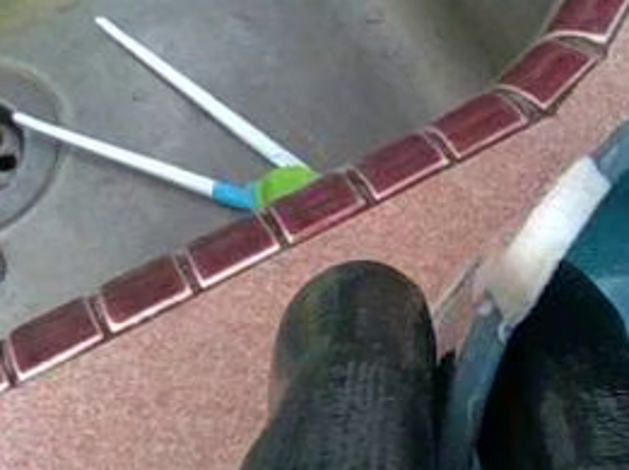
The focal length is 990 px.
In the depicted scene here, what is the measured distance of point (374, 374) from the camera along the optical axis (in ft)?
0.20

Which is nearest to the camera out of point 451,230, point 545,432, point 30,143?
point 545,432

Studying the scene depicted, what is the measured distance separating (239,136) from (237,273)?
199mm

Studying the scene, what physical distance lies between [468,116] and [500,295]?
0.15m

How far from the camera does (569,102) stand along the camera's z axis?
0.20 meters

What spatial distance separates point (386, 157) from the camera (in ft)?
0.66

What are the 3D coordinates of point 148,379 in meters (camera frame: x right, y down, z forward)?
(-0.031, 0.027, 0.182)

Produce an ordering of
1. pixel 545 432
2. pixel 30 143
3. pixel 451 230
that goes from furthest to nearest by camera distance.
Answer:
1. pixel 30 143
2. pixel 451 230
3. pixel 545 432

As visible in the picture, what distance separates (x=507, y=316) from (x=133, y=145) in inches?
13.55

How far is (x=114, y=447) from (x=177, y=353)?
0.02m

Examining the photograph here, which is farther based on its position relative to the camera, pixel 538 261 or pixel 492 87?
pixel 492 87

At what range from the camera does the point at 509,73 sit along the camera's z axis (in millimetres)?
210

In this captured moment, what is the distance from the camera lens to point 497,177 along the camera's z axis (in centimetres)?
19.4

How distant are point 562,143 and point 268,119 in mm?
204

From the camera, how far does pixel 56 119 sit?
1.311 feet

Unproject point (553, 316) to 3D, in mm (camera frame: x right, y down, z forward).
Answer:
(16, 5, 64)

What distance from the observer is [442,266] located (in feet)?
0.61

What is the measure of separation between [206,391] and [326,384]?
0.401 feet

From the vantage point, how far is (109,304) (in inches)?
7.51

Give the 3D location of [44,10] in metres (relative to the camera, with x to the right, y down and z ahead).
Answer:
(-0.114, -0.095, 0.419)

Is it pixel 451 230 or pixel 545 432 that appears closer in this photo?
pixel 545 432

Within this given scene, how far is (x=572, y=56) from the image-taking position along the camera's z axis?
20.5 cm
